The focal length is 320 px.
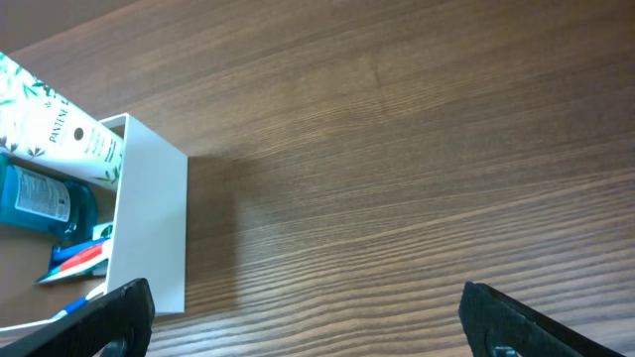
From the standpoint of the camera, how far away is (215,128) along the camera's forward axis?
0.411 metres

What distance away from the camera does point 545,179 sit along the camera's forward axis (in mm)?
293

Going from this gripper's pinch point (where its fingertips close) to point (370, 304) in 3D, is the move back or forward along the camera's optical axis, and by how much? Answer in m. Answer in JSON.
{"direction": "forward", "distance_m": 0.196}

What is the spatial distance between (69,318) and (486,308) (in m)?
0.098

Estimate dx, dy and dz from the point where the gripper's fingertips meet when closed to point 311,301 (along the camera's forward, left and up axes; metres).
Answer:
(0.209, 0.003, -0.083)

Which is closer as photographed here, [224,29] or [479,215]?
[479,215]

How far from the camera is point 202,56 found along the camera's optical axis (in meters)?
0.469

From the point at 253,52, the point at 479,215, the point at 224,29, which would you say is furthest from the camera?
the point at 224,29

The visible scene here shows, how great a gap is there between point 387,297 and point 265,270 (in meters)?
0.122

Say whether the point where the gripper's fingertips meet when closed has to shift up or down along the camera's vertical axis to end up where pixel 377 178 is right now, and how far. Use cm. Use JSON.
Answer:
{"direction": "up", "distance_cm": 3.4}

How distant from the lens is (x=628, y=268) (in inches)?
10.01

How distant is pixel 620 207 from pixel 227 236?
1.198ft

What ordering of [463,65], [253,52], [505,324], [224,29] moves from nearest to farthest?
1. [505,324]
2. [463,65]
3. [253,52]
4. [224,29]

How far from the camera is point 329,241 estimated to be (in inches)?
12.64

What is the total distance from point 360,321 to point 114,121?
304 millimetres

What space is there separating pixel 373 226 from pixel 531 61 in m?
0.245

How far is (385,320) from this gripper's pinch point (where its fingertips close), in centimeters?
21.8

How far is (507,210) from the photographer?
0.292m

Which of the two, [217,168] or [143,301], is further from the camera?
[217,168]

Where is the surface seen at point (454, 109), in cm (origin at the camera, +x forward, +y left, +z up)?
(34.1, -14.9, 7.2)

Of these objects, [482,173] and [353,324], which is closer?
[353,324]

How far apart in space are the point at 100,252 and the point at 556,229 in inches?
16.85

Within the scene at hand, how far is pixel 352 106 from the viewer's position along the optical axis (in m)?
0.374

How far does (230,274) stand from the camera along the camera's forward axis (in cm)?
33.3

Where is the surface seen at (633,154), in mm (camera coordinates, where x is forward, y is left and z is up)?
(283, -283, 21)

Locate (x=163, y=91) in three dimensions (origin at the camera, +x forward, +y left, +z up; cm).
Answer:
(46.1, 21.8, 12.4)

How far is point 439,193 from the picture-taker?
0.312 metres
